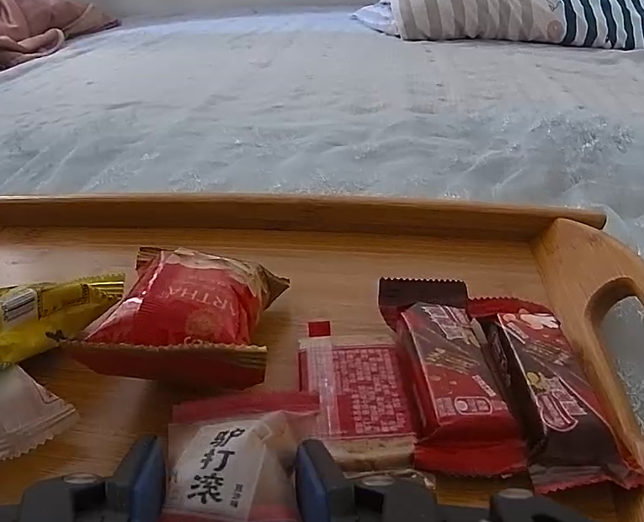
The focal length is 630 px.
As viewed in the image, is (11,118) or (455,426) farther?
(11,118)

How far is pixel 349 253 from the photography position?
11.92 inches

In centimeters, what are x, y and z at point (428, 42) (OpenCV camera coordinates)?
(19.2, -37.7, 103.7)

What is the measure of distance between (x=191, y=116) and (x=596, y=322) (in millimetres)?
429

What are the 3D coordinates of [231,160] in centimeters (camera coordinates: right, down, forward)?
(-6.5, -7.3, 45.2)

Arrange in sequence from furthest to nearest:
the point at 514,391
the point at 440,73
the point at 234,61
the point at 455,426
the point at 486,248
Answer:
the point at 234,61, the point at 440,73, the point at 486,248, the point at 514,391, the point at 455,426

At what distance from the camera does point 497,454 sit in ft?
0.576

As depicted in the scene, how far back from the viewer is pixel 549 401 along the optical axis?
18.6cm

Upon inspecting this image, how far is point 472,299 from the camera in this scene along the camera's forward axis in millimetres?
246

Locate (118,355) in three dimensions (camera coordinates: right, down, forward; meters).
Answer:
(-0.063, 0.029, 0.187)

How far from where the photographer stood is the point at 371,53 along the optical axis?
3.003 feet

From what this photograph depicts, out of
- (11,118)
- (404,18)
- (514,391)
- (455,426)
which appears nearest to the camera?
(455,426)

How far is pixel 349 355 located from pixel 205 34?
1107mm

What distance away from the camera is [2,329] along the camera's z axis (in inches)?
7.54

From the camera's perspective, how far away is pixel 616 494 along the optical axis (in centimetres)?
16.6

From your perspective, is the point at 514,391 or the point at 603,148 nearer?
the point at 514,391

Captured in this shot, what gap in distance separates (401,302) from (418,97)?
1.487 feet

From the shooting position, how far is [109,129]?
0.514 m

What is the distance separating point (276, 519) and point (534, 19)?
3.680ft

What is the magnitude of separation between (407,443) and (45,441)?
11.6 centimetres

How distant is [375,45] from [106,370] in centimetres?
88.4

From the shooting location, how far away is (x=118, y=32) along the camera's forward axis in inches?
54.62

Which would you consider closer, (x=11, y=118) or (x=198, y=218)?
(x=198, y=218)
